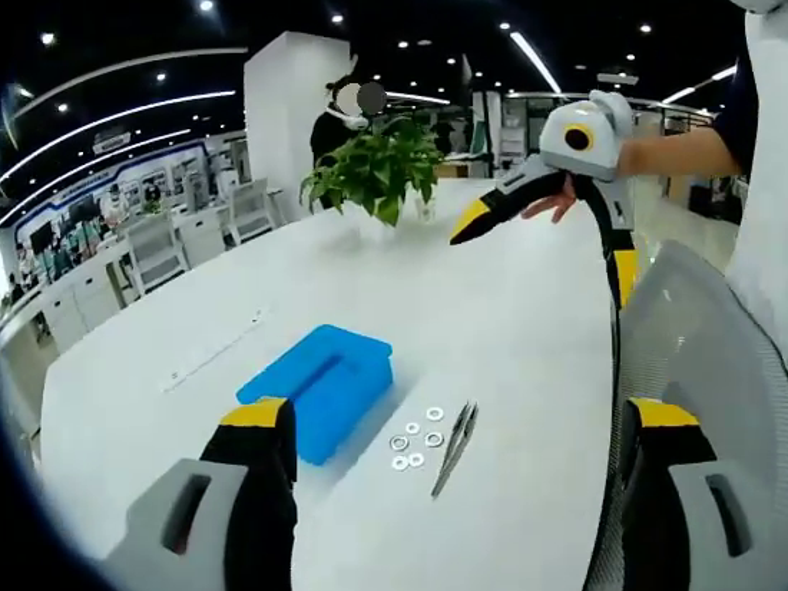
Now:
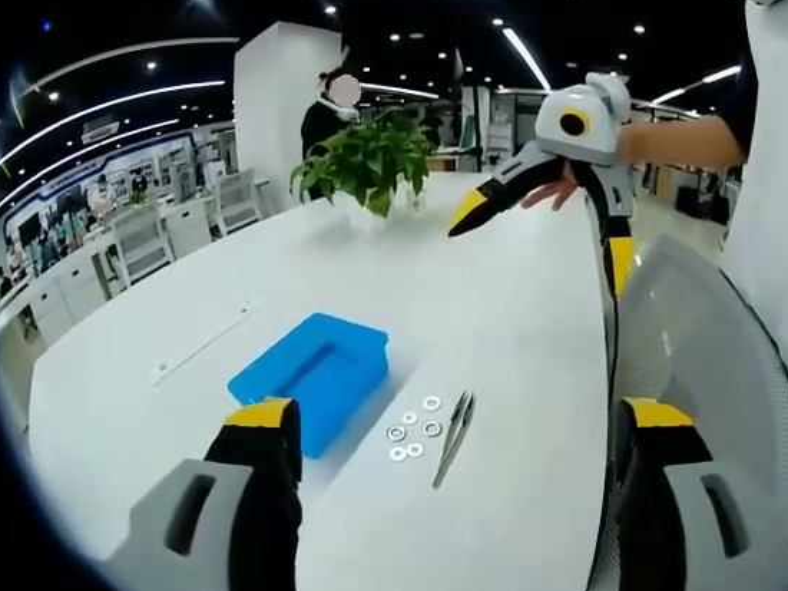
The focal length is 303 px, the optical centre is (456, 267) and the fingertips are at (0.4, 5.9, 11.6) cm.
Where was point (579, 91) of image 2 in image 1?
[584, 107]
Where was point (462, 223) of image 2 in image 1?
[462, 233]
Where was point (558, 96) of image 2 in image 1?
[563, 111]
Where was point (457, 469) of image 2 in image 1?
[458, 478]
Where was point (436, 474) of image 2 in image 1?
[436, 483]
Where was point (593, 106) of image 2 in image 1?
[597, 122]
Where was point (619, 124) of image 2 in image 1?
[621, 139]
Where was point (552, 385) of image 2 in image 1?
[554, 396]
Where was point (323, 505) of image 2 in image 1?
[324, 512]
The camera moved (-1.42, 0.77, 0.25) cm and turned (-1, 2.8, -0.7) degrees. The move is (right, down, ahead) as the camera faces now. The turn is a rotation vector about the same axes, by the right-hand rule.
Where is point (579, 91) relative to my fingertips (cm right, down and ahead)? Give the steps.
Same point in image 1: (584, 107)
Lens distortion: too large to triangulate
Estimated depth ~ 21.6 cm
Right of the camera ~ 10.8 cm
Down from the camera ~ -15.4 cm
Offset = (right, down, depth) - fingertips = (10.8, -15.4, 21.6) - (0.4, 5.9, 11.6) = (10.4, -21.3, 10.0) cm
Would the fingertips close on that exact spot? no
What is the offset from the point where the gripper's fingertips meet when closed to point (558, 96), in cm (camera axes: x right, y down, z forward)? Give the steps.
Same point in image 1: (563, 111)
Lens distortion: too large to triangulate
Estimated depth ~ 21.8 cm
Right of the camera ~ 8.7 cm
Down from the camera ~ -14.5 cm
Offset = (right, down, depth) - fingertips = (8.7, -14.5, 21.8) - (0.4, 5.9, 11.6) = (8.3, -20.4, 10.2) cm
Would the fingertips close on that exact spot? no
